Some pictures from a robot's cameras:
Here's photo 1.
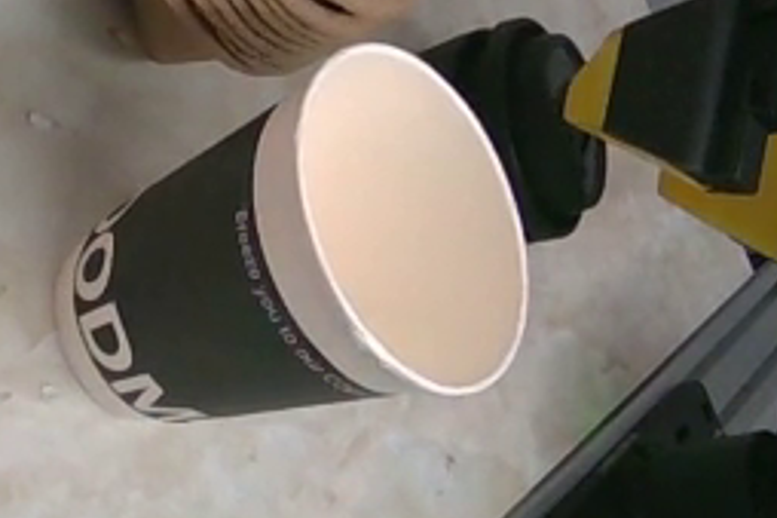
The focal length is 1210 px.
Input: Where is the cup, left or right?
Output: Left
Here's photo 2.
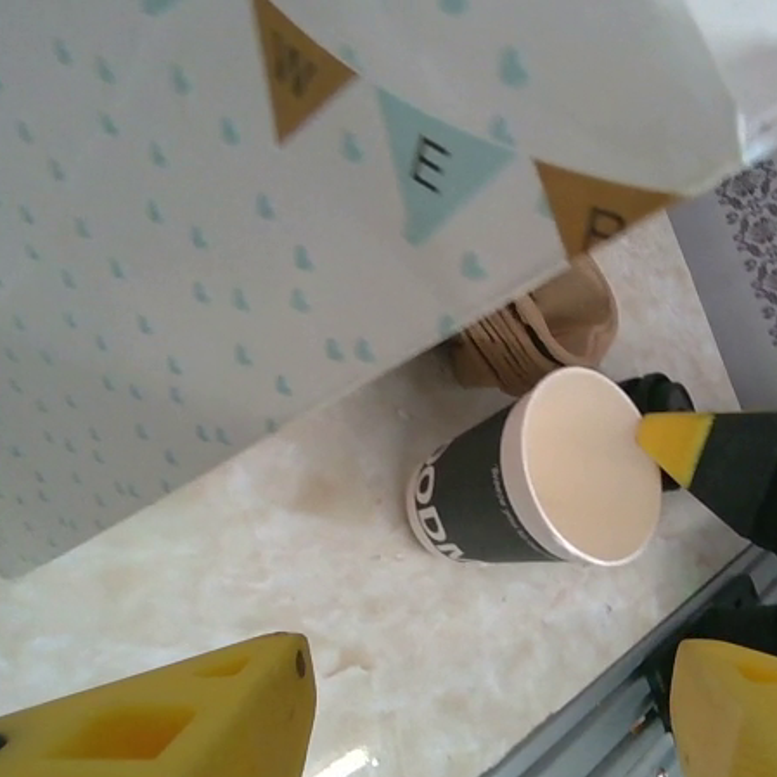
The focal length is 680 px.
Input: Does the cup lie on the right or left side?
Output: Right
